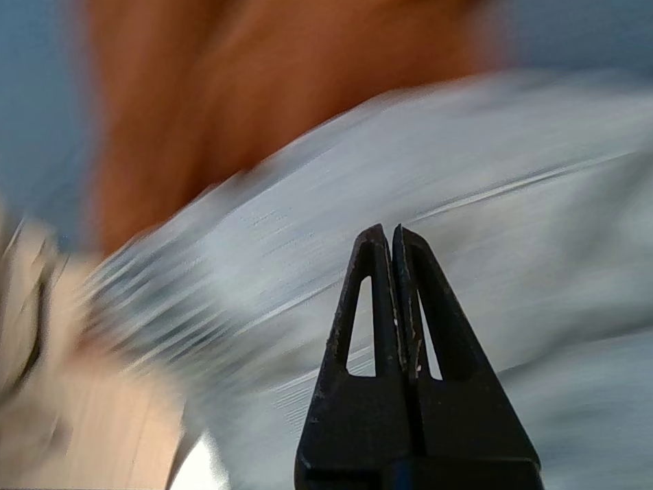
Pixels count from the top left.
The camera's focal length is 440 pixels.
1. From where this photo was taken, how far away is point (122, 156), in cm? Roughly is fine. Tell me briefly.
26 centimetres.
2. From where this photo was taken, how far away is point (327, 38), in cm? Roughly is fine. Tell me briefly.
21 centimetres.
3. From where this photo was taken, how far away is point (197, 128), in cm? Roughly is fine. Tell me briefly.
25 centimetres.
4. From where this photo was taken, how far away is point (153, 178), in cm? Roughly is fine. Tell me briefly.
26 centimetres.
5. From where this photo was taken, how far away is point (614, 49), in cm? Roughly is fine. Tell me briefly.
18 centimetres.
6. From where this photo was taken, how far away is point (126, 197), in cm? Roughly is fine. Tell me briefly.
27 centimetres.
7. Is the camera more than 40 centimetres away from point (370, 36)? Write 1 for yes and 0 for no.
0
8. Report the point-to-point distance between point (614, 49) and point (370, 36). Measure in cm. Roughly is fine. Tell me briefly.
~11 centimetres
